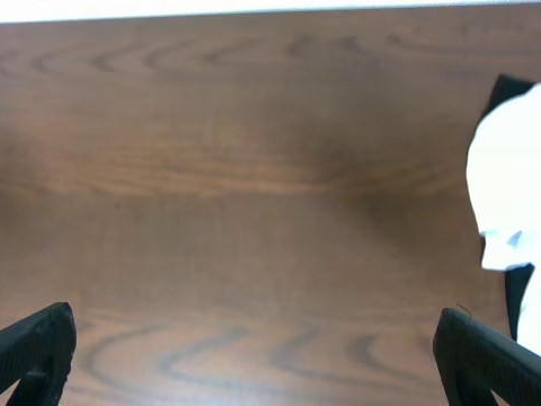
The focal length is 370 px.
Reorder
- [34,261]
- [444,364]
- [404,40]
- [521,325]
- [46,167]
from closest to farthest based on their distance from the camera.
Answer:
1. [444,364]
2. [521,325]
3. [34,261]
4. [46,167]
5. [404,40]

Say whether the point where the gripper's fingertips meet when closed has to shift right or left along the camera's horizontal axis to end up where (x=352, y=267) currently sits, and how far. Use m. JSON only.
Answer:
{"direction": "right", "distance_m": 0.108}

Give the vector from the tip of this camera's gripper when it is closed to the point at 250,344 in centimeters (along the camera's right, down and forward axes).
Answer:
(-2.0, 13.6, 34.6)

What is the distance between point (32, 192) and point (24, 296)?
153mm

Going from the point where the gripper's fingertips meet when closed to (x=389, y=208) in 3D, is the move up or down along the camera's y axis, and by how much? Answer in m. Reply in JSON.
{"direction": "up", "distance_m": 0.028}

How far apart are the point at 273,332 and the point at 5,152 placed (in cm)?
49.4

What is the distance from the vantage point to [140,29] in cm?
63.1

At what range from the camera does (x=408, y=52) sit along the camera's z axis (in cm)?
58.9

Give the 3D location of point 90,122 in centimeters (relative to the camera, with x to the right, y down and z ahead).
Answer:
(-28.6, -12.8, 56.7)

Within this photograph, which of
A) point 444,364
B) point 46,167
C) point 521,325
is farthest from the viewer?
point 46,167

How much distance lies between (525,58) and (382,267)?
41.0 cm

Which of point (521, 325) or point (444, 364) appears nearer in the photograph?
point (444, 364)

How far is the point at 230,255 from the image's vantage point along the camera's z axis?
482 millimetres

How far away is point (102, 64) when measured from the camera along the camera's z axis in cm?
60.7

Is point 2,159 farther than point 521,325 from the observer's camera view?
Yes

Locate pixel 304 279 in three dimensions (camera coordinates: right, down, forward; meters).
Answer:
(0.043, 0.097, 0.467)

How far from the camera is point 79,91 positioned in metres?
0.590

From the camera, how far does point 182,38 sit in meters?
0.619

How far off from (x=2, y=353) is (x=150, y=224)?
0.449 metres

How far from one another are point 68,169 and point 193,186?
198 mm

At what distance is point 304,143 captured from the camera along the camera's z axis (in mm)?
537

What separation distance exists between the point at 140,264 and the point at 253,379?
0.205 m

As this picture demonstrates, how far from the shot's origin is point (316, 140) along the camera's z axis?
21.22 inches

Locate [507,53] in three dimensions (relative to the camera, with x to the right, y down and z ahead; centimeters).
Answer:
(36.9, -23.3, 58.0)

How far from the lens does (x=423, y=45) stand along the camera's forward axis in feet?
1.942

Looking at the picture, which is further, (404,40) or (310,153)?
(404,40)

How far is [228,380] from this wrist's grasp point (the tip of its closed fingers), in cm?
37.8
